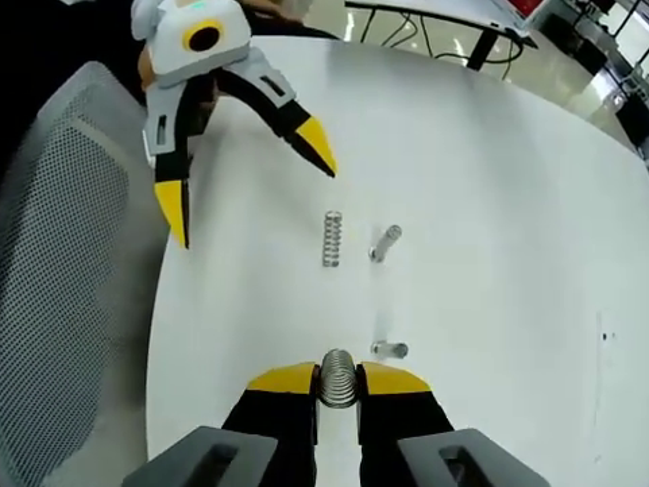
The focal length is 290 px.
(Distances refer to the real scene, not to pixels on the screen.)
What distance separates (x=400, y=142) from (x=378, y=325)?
0.712ft

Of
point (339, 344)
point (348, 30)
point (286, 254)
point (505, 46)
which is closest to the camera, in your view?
point (339, 344)

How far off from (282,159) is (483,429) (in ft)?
1.185

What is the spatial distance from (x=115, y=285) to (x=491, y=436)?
412mm

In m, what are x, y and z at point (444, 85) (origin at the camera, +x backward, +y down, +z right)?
(-0.386, -0.257, 0.194)

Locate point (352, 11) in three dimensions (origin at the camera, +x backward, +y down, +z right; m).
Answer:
(-1.702, -1.827, 0.216)

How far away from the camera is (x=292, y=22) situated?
0.869 meters

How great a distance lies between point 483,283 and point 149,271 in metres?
0.362

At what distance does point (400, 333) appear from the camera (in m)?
0.246

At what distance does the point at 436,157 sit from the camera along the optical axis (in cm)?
32.4

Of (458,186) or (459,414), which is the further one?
(458,186)

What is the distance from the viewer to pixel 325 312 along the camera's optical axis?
0.248m

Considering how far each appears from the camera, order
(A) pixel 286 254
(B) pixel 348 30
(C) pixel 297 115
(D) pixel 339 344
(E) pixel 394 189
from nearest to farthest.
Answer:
1. (C) pixel 297 115
2. (D) pixel 339 344
3. (A) pixel 286 254
4. (E) pixel 394 189
5. (B) pixel 348 30

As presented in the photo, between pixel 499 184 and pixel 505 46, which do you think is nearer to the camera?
pixel 499 184

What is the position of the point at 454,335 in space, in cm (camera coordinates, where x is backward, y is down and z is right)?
(-24.8, 8.9, 12.5)

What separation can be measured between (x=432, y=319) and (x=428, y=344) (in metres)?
0.025

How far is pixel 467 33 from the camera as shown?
5.636ft

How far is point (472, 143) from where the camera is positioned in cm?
34.1

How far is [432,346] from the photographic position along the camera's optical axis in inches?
9.56

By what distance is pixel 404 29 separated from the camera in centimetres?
156.4

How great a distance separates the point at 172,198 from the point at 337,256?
6.05 inches

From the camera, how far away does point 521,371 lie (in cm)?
23.5

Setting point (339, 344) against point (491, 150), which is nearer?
point (339, 344)
